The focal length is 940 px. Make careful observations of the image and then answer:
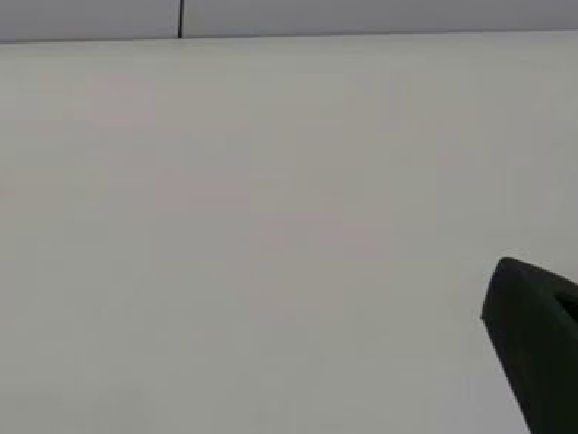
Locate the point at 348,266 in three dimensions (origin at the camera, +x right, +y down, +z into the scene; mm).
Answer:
(28, 27, 508)

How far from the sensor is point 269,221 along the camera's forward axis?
1.756 feet

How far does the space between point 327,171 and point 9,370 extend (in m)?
0.25

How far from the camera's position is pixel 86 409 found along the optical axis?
1.287 ft

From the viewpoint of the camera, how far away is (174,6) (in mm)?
726

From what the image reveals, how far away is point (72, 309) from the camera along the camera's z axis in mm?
448

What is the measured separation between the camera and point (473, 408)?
1.403 ft

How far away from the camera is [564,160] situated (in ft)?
2.07

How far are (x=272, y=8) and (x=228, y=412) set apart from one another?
41.7cm

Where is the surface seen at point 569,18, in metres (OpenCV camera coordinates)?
(0.206, -0.148, 0.808)

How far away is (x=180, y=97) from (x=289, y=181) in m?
0.12

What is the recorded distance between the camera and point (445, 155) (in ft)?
2.03

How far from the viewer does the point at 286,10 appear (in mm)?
749

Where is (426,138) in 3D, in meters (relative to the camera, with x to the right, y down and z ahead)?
(0.082, -0.048, 0.636)

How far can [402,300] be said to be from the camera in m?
0.49

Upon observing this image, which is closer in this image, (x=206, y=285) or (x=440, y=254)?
(x=206, y=285)

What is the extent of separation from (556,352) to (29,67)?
2.002 feet

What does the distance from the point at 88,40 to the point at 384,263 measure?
0.33 m

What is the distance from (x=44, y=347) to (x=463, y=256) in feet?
0.76
